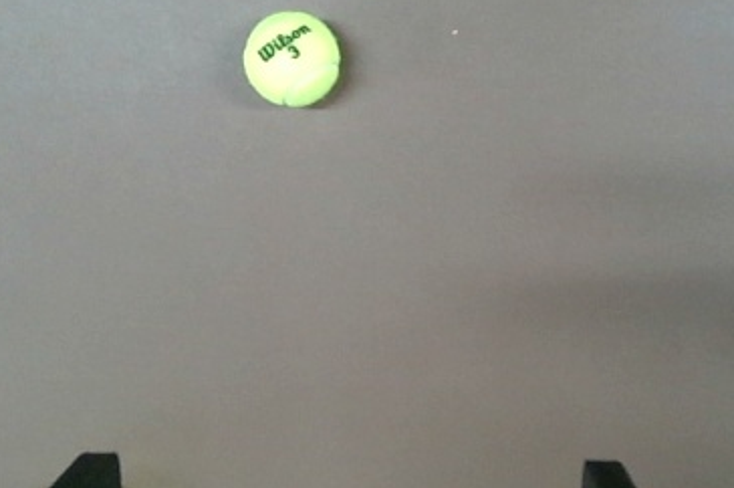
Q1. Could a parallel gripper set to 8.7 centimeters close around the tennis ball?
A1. yes

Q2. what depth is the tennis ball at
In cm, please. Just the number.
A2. 54.0

